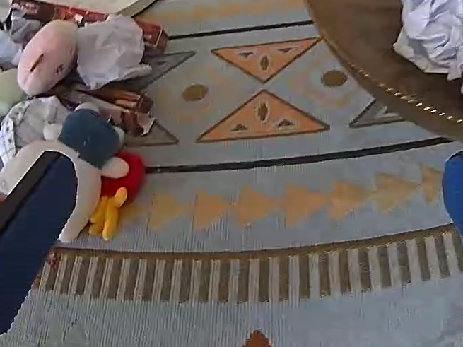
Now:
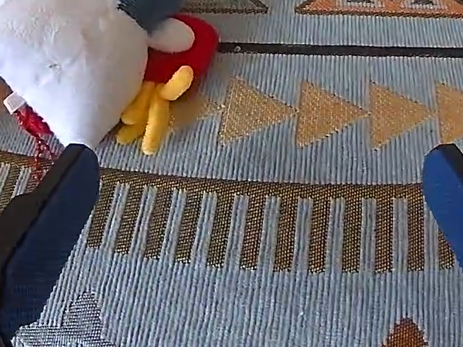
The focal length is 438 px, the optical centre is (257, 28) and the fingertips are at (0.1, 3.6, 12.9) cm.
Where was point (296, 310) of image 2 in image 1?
[192, 325]
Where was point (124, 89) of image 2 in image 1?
[88, 203]
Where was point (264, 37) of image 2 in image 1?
[175, 161]
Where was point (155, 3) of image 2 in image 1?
[101, 151]
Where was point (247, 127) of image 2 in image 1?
[164, 220]
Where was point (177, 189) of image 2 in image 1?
[124, 259]
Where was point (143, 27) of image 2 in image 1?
[96, 166]
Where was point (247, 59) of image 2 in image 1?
[164, 177]
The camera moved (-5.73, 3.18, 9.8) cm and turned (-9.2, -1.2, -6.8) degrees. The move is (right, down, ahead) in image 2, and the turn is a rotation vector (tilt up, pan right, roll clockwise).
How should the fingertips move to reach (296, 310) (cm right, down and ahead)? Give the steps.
Match in image 1: (192, 325)
Lens distortion: too large to triangulate
Depth by eye ~ 11.2 cm
Right of the camera ~ 1.2 cm
Down from the camera ~ 8.5 cm
From the fingertips = (right, down, depth) - fingertips = (1.2, 8.5, 11.2) - (0.1, 3.6, 12.9) = (1.1, 4.9, -1.7) cm
Between the fingers? no
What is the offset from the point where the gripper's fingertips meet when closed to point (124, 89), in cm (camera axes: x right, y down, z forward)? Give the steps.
Match in image 1: (88, 203)
Lens distortion: too large to triangulate
Depth by eye ~ 14.5 cm
Right of the camera ~ -4.6 cm
Down from the camera ~ 2.1 cm
From the fingertips = (right, down, depth) - fingertips = (-4.6, 2.1, 14.5) - (0.1, 3.6, 12.9) = (-4.7, -1.5, 1.6) cm
Between the fingers? no
